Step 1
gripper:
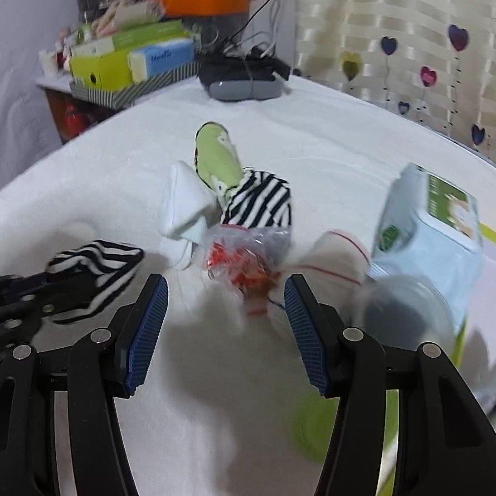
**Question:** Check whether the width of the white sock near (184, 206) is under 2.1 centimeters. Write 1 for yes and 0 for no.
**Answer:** 0

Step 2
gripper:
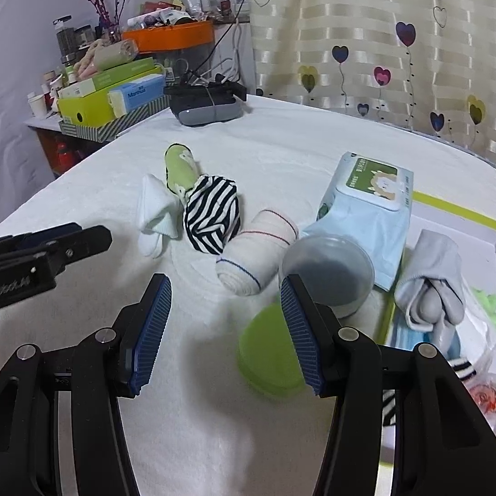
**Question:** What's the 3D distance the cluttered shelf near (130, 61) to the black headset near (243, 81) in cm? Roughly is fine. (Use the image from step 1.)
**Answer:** 27

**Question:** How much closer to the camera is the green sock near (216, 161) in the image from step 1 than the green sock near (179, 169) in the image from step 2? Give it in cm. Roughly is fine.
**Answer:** 7

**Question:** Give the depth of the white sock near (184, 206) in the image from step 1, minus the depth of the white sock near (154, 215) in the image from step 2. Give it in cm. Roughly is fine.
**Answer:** -6

